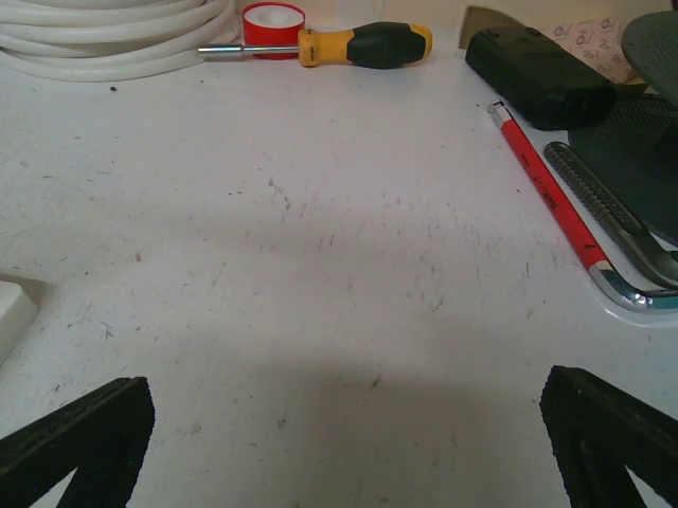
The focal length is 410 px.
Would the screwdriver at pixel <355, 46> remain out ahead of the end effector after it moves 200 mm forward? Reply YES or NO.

YES

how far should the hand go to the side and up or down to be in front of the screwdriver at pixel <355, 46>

right 9 mm, up 72 mm

